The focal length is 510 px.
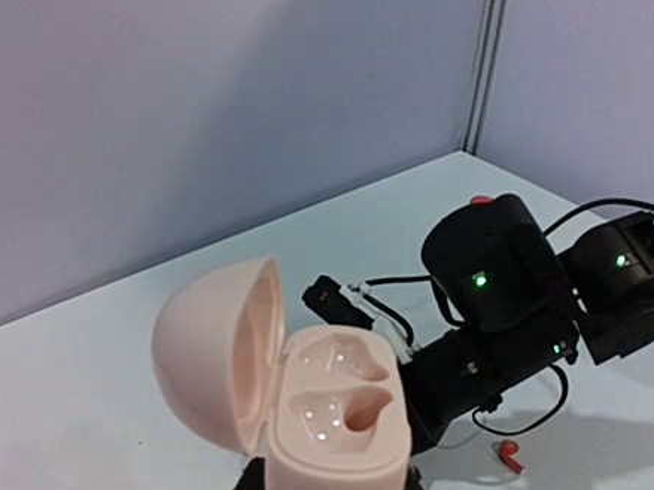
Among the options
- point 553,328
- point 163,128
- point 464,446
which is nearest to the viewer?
point 553,328

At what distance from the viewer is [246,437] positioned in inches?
2.77

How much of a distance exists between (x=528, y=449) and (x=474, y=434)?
0.05 m

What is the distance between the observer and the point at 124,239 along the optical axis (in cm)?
52.4

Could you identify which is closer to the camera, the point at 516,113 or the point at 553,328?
the point at 553,328

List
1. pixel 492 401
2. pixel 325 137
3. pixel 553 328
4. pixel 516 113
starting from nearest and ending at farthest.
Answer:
pixel 553 328 → pixel 492 401 → pixel 325 137 → pixel 516 113

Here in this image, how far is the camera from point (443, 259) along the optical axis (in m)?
0.29

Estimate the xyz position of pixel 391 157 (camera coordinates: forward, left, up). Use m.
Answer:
(0.802, -0.103, 0.141)

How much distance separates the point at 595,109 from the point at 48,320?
2.810 feet

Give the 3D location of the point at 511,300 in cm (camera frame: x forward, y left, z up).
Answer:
(28.4, -10.8, -3.3)

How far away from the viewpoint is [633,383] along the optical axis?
45.9cm

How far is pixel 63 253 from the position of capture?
474 mm

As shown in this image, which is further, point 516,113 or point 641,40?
point 516,113

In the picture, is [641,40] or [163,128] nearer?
[163,128]

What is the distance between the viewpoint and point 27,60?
36.1 cm

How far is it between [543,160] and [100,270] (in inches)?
29.91

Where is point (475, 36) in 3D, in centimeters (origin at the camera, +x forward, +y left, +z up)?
(82.5, -26.7, 36.9)

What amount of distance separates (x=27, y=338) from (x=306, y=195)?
1.344 feet

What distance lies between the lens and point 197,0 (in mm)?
447

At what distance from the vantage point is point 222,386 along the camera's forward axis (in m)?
0.07

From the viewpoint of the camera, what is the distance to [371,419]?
0.07 metres

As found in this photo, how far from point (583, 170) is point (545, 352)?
63.3cm

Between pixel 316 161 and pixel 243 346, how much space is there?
24.48 inches
